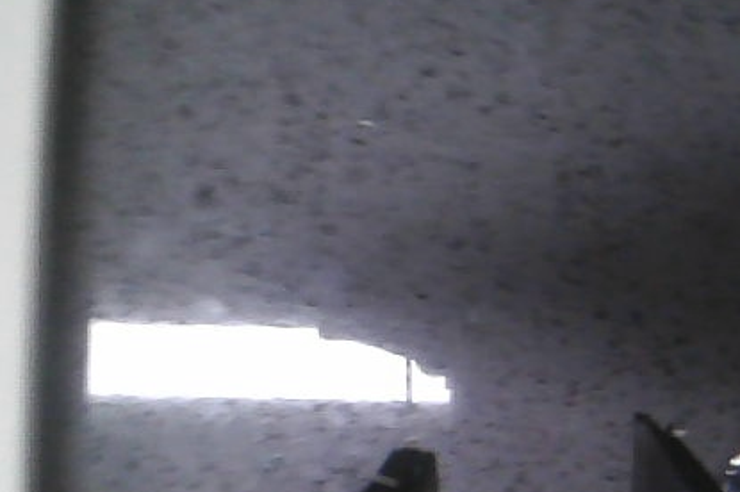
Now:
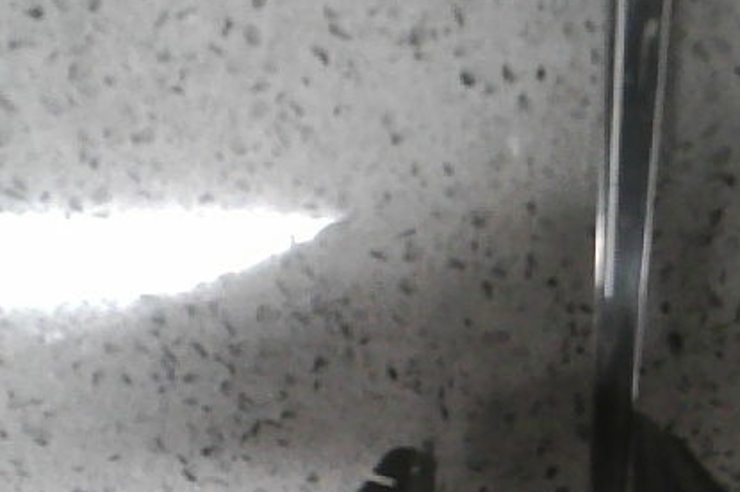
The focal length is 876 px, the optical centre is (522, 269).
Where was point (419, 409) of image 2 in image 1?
[704, 240]
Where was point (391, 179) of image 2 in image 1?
[702, 97]
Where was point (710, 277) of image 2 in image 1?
out of view
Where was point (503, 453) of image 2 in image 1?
out of view
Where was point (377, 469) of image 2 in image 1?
on the gripper
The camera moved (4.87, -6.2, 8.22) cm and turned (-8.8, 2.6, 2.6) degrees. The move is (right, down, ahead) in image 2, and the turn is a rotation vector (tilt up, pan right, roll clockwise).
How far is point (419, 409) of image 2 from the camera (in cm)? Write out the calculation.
Same point in image 1: (704, 240)
Lens distortion: small
With the camera's turn undone = (704, 240) rotated by (8.8, -2.6, -2.6) degrees = (661, 97)
Shift in y = 97 - 409 = -312 px
Pixels from centre = 97 - 269 = -172 px
Depth = (focal length * move down - pixels from centre * move ahead) / shift = (876 * (-6.2) - (-172) * 8.22) / (-312) = (-5431.2 - (-1413.84)) / (-312) = -4017.36 / (-312) = 12.9 cm
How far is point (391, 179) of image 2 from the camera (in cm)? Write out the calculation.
Same point in image 1: (702, 97)
Lens distortion: small
With the camera's turn undone = (702, 97) rotated by (8.8, -2.6, -2.6) degrees = (656, -54)
Shift in x = 656 - 391 = 265 px
Pixels from centre = 656 - 522 = 134 px
Depth = (focal length * move right - pixels from centre * move ahead) / shift = (876 * 4.87 - 134 * 8.22) / 265 = (4266.12 - 1101.48) / 265 = 3164.64 / 265 = 11.9 cm
